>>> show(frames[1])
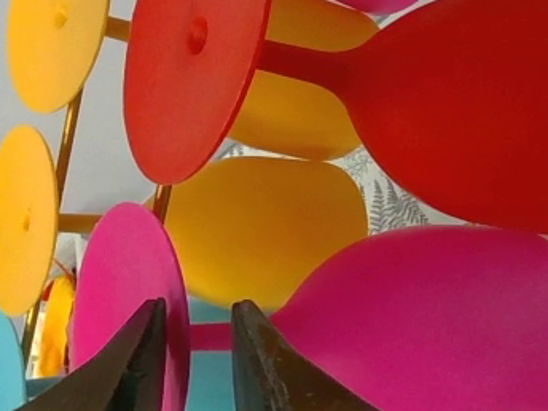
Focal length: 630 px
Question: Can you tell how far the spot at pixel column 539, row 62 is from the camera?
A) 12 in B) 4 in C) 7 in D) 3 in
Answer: C) 7 in

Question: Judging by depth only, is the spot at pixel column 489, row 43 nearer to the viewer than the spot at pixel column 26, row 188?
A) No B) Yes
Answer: B) Yes

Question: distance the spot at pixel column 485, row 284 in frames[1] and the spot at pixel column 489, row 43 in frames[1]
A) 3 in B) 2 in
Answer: A) 3 in

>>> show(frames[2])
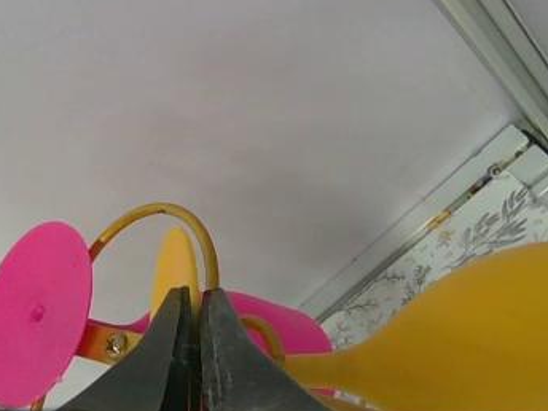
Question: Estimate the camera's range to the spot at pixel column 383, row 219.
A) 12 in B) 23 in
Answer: B) 23 in

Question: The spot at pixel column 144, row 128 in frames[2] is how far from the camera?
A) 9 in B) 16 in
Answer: B) 16 in

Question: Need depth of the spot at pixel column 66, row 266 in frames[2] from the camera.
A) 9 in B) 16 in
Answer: A) 9 in

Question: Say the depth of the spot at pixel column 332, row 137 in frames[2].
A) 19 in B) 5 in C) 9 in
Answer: A) 19 in

